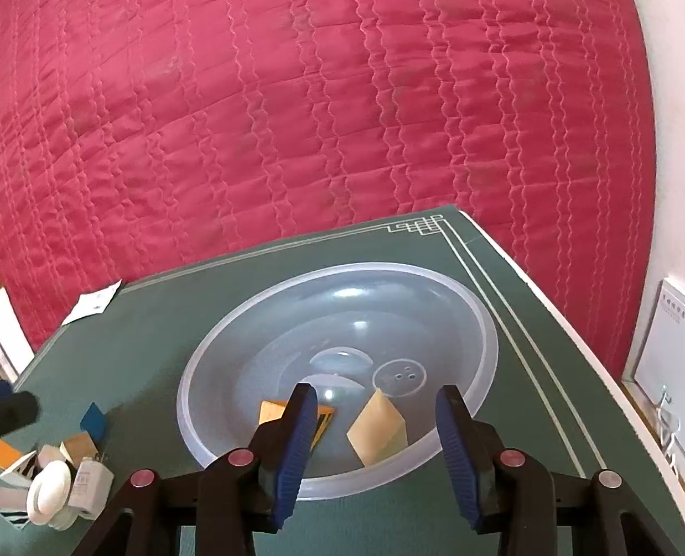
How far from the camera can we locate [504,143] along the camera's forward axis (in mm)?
481

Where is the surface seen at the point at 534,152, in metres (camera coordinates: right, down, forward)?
(0.315, -0.219, 0.481)

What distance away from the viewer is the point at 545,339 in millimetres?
222

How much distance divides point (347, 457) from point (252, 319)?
159 millimetres

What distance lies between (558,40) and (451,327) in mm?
543

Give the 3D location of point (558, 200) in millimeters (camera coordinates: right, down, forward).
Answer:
(378, -146, 508)

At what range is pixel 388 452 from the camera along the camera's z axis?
163mm

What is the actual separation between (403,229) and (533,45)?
0.395 metres

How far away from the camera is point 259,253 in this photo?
52.7cm

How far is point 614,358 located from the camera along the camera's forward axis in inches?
26.01

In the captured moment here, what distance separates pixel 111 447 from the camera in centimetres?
21.8

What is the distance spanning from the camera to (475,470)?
0.217 ft

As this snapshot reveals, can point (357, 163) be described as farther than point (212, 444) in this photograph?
Yes

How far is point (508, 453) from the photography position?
70mm

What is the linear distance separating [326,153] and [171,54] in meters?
0.334

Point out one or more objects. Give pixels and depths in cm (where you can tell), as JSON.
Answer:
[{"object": "tan block", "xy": [379, 427], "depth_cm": 16.8}, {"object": "clear plastic bowl", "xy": [429, 305]}, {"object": "orange box", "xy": [271, 410]}, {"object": "red quilted bed cover", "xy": [290, 95], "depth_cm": 46.7}, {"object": "paper slip", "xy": [97, 305], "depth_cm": 52.4}]

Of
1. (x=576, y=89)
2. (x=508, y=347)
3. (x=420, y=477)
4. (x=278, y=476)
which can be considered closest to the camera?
(x=278, y=476)

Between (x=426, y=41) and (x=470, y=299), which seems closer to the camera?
(x=470, y=299)
